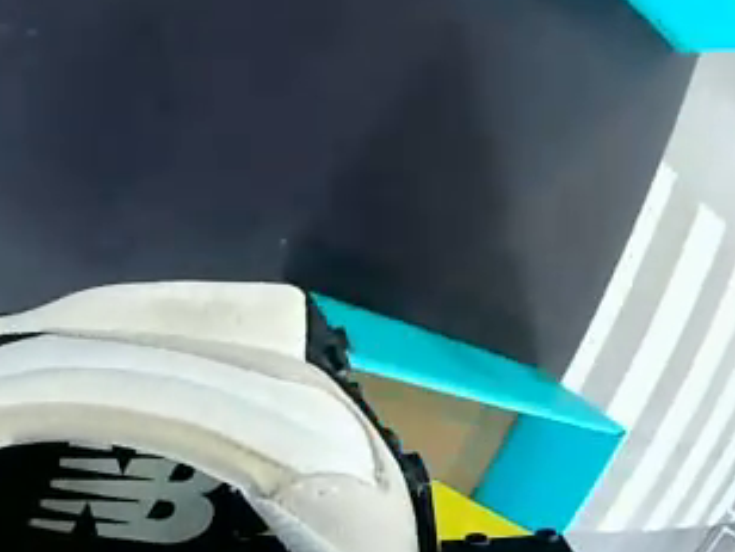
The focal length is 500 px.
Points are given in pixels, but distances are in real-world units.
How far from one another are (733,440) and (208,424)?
3.151 metres

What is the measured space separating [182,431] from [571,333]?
1.674 ft

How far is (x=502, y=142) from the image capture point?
1.408 ft

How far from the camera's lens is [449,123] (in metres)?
0.410

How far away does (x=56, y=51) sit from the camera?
0.301 meters

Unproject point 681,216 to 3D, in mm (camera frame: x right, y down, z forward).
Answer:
(1136, -232, 1570)

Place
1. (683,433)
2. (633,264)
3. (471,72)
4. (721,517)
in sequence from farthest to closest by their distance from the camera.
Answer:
1. (721,517)
2. (683,433)
3. (633,264)
4. (471,72)

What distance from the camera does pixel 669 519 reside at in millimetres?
2199

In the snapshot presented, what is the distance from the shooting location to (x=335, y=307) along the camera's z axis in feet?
1.314

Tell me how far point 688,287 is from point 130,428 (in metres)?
2.069

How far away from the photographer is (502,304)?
1.553ft

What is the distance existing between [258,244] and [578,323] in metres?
0.346

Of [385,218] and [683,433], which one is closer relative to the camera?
[385,218]

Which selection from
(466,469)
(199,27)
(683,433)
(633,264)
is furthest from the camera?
(683,433)

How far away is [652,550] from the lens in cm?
227.1

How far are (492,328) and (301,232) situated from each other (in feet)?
0.686

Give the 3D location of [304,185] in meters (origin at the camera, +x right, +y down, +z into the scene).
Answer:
(-0.050, -0.071, 0.390)

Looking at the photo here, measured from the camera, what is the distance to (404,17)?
1.226 ft

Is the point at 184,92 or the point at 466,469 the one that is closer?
the point at 184,92

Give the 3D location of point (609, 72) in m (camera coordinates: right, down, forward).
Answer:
(0.243, -0.211, 0.442)

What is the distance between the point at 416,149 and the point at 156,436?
371 millimetres

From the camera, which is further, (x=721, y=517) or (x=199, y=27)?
(x=721, y=517)

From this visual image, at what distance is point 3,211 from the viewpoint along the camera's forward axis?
319 mm
